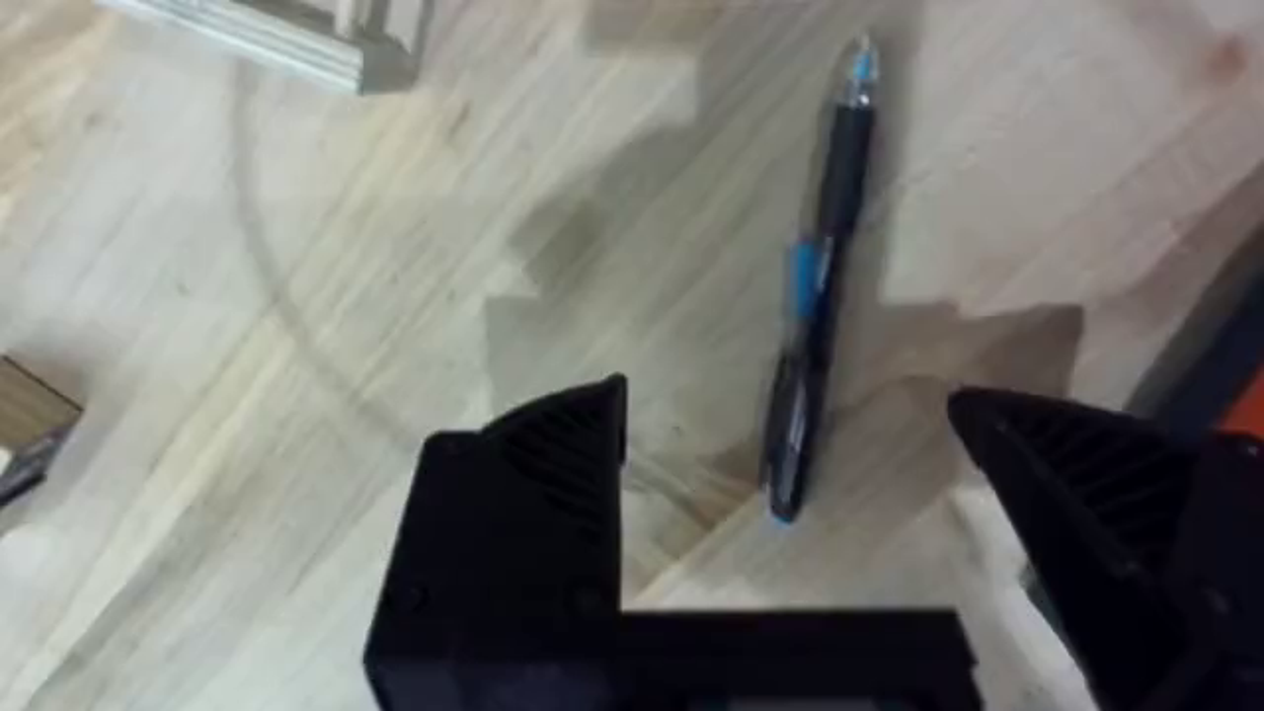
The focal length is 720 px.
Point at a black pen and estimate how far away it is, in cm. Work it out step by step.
Pixel: (800, 386)
Endpoints: (775, 517), (862, 39)
Span in the image = √((862 - 775)² + (517 - 39)²) = 486 px
Real span ≈ 14.2 cm
Distance from the camera = focal length · real span / span in the image = 720 · 14.2 / 486 = 21.0 cm
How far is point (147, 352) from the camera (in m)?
0.23
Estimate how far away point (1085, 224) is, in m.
0.21
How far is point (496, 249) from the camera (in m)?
0.22
